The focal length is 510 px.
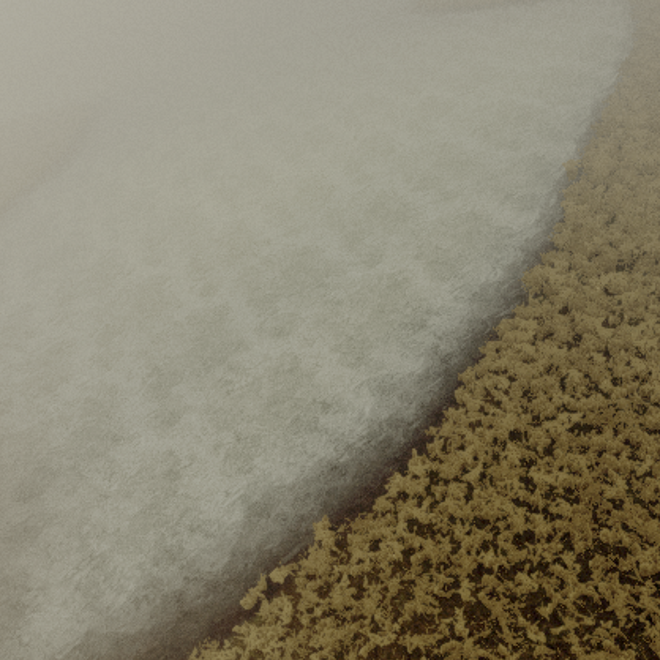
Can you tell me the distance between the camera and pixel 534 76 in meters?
31.3

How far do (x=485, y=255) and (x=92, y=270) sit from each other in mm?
19596

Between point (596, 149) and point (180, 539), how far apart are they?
21685 mm

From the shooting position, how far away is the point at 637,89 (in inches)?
970

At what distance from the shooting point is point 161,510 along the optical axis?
46.1ft

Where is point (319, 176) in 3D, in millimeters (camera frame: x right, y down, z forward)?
(-563, -8413, 28695)

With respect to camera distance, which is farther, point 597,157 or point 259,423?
point 597,157

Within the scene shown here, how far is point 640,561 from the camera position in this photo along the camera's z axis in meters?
9.69

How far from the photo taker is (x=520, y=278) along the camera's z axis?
17.4 meters

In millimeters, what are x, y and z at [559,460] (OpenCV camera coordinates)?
(5412, 3097, 11698)

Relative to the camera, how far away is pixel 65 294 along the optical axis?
25246 mm

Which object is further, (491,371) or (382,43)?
(382,43)

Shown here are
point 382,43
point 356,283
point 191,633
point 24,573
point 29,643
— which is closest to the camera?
point 191,633

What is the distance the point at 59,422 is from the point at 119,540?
20.8ft

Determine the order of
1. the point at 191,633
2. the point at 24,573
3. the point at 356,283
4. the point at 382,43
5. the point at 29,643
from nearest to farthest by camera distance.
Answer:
the point at 191,633 < the point at 29,643 < the point at 24,573 < the point at 356,283 < the point at 382,43

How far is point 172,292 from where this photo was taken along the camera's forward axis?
22967mm

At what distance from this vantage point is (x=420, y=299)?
60.0 ft

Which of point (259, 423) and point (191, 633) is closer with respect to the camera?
point (191, 633)

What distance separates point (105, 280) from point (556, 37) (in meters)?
32.8

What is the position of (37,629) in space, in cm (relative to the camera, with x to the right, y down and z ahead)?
(-736, 754, 1217)

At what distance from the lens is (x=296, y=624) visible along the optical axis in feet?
34.8

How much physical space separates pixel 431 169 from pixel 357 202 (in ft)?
13.6
